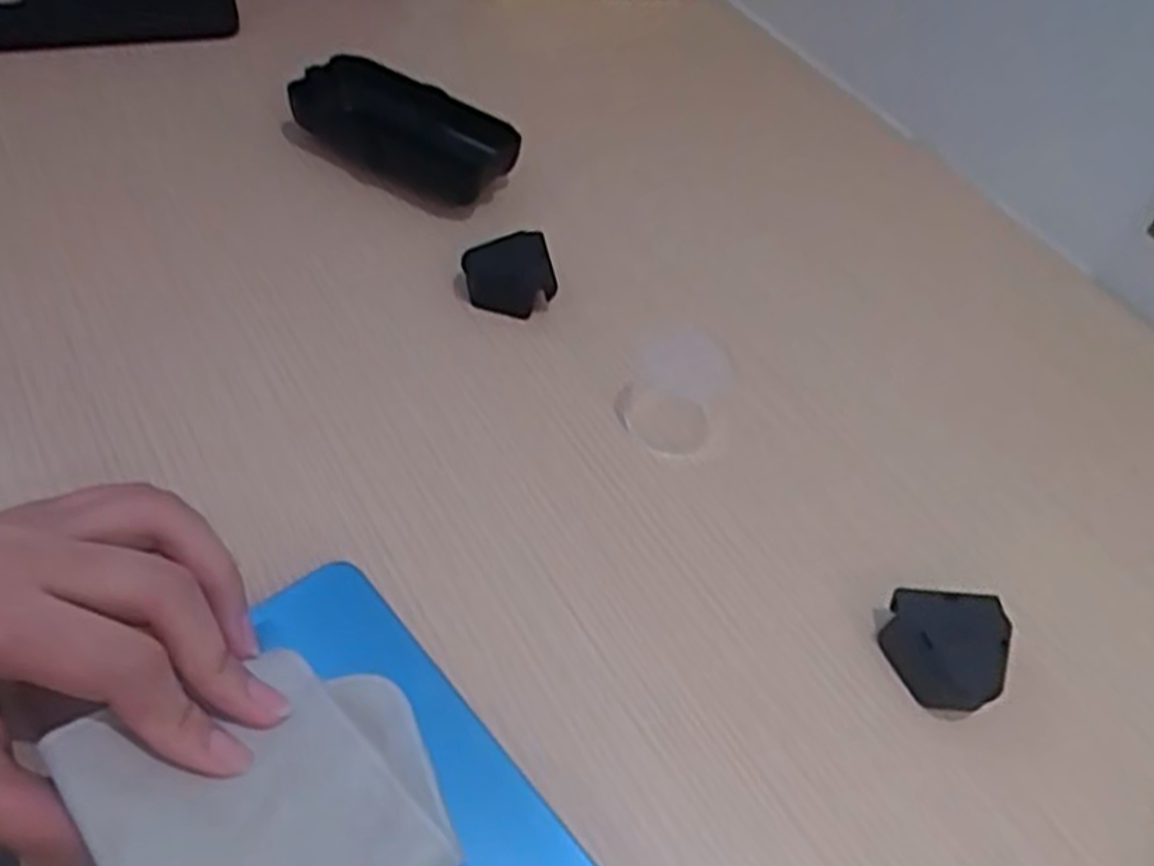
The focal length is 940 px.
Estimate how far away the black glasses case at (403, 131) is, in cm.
46.1
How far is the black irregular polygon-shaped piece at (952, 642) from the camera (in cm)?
30.9
